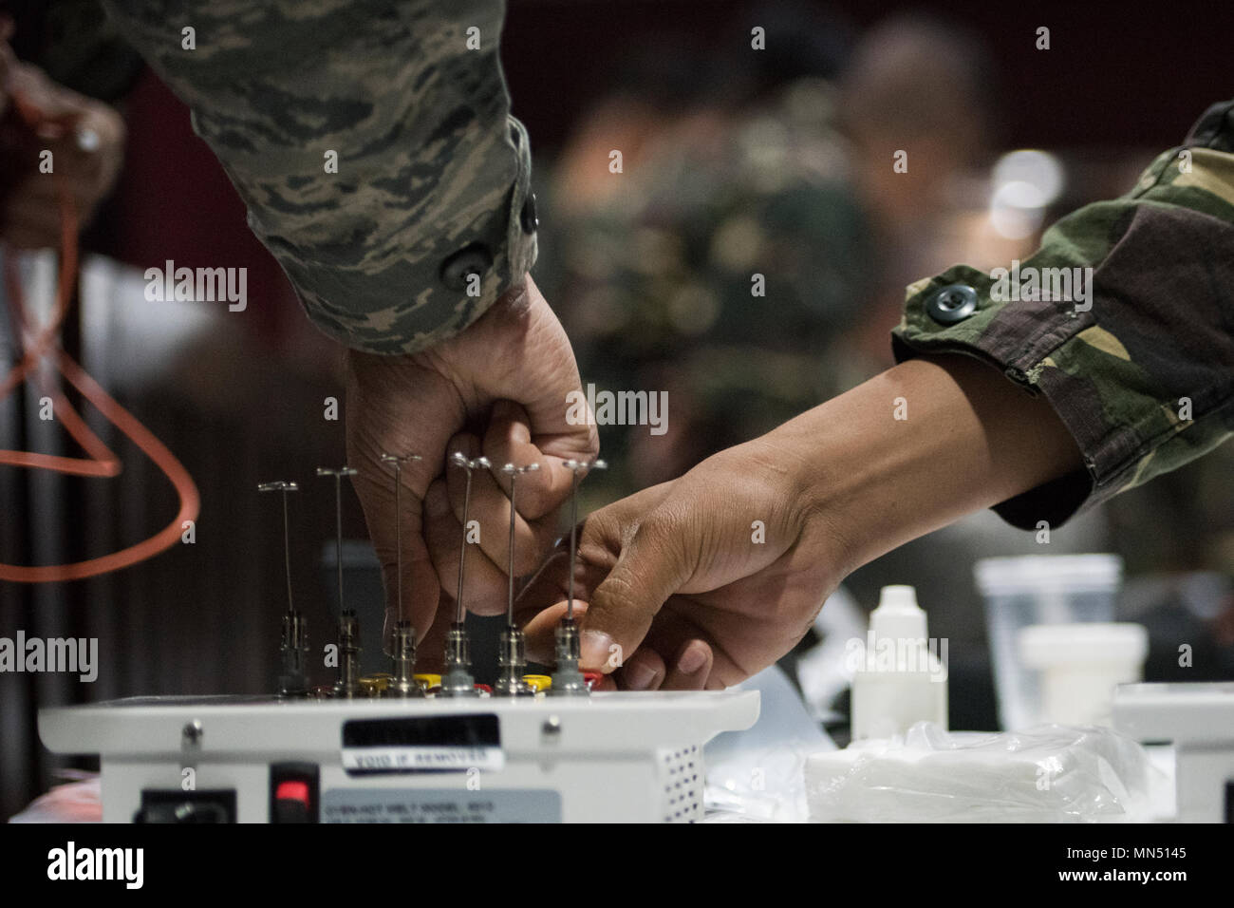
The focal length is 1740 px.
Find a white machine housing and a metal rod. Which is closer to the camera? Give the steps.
White machine housing: pixel (408, 755), depth: about 51.5 cm
Metal rod: pixel (398, 520), depth: about 64.5 cm
Compare the depths: 51.5 < 64.5
Closer: white machine housing
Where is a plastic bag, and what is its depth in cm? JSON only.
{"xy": [982, 777], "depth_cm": 59.0}
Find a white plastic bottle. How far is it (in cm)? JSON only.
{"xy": [899, 670], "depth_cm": 72.0}
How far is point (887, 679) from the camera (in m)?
0.723
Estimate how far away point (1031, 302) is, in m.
0.652
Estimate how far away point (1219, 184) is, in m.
0.659
